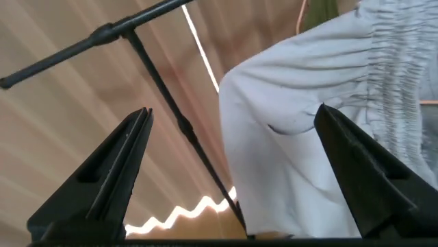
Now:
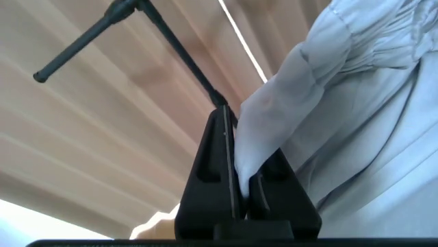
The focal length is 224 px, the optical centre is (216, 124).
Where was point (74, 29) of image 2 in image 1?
[43, 38]
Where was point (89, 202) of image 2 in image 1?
[21, 222]
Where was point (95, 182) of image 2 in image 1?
[34, 199]
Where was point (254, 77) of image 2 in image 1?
[218, 105]
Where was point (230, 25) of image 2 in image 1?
[201, 57]
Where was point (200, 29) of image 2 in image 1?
[173, 57]
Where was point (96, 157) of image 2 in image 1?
[41, 171]
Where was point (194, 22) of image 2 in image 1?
[167, 49]
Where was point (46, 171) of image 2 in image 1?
out of view
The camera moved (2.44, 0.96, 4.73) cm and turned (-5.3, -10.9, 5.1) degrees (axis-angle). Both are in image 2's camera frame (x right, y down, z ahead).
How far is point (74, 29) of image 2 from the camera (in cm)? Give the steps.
In image 1: (43, 38)
Lens distortion: small
Corrected for the turn = (43, 38) rotated by (5.3, 10.9, -5.1) degrees = (92, 38)
Shift in x = 92 - 74 = 18 px
Pixels from centre = 92 - 216 = -124 px
Depth = (focal length * move right - pixels from centre * move ahead) / shift = (224 * 2.44 - (-124) * 4.73) / 18 = (546.56 - (-586.52)) / 18 = 1133.08 / 18 = 62.9 cm
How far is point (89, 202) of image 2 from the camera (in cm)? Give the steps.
In image 1: (21, 222)
Lens distortion: small
Corrected for the turn = (21, 222) rotated by (5.3, 10.9, -5.1) degrees = (98, 200)
Shift in x = 98 - 89 = 9 px, too small to triangulate
Depth by eye ≈ 131.2 cm
